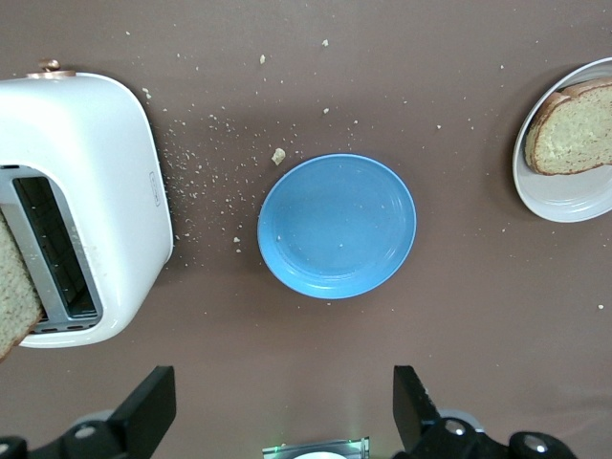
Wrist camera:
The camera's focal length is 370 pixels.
### How far forward is the toaster near 83,205, measured from the fingertips along where the gripper points (cm)?
Roughly 12.1 cm ahead of the tips.

### The toaster near 83,205 sits on which side of the fingers, left or right?
Looks like left.

### In this wrist-cam shot, is the plate near 337,227 on the left or the right side of the fingers?
Pretty sure it's right.

### Shift the hand to face the slice near 568,141: how much over and up or down (cm)?
About 31.4 cm to the right and 14.7 cm up.

### From where this photo was taken, how far away is the plate near 337,227 (cm)?
I'd estimate 47.8 cm.

### How much higher or lower than the tool line is the plate near 337,227, as seen by the wrist camera (cm)?
Shift 4.3 cm up to line up.

